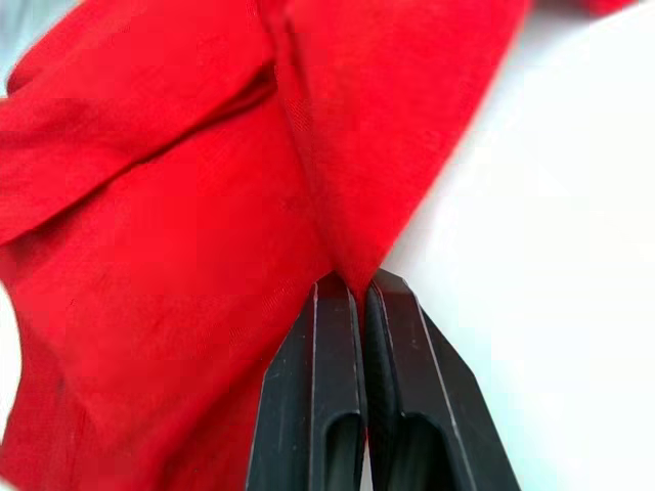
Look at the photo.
Operator: Give me the depth of the spot at pixel (265, 144). Answer in centimeters. Roughly is fine. Answer in JSON.
Robot: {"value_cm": 11}
Operator: Not the pixel distance, the real one: how far is the spot at pixel (172, 273) from the spot at pixel (82, 124), in centimeters? Roughly is fine. Answer in JSON.
Robot: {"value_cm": 6}
Operator: hey which is further back, the spot at pixel (172, 273) or the spot at pixel (324, 332)
Answer in JSON.
Robot: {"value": "spot at pixel (172, 273)"}
Operator: What distance is the spot at pixel (195, 108) from the camera at, in centimeters? Roughly is fine. Answer in JSON.
Robot: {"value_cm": 12}
Operator: How far is the spot at pixel (82, 124) from me, looking through this camera, in centimeters? Roughly is fine. Answer in JSON.
Robot: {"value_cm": 12}
Operator: Is the spot at pixel (115, 364) out past 5.9 centimeters from the camera? Answer in JSON.
Robot: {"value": true}
Operator: Find the depth of the spot at pixel (68, 315). Answer in centimeters. Roughly is fine. Answer in JSON.
Robot: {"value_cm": 11}
